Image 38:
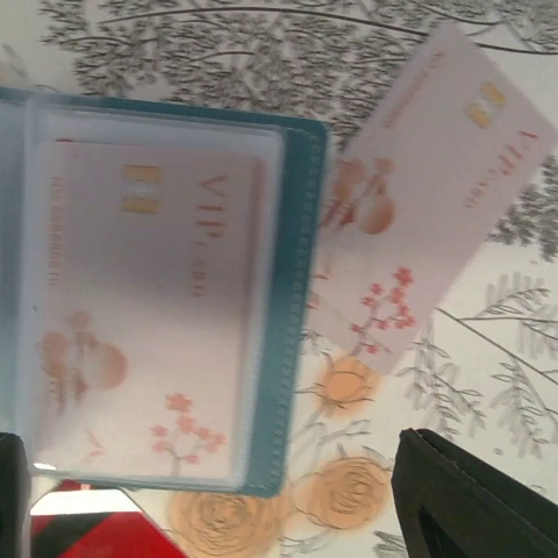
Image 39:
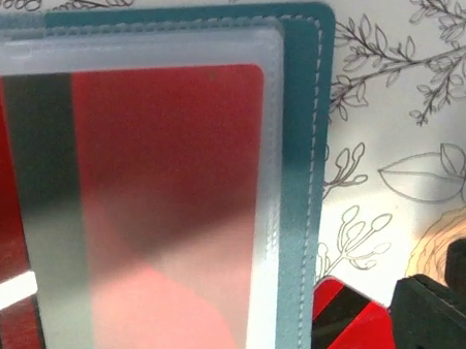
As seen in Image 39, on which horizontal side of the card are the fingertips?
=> right
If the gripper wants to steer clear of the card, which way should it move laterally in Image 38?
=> left
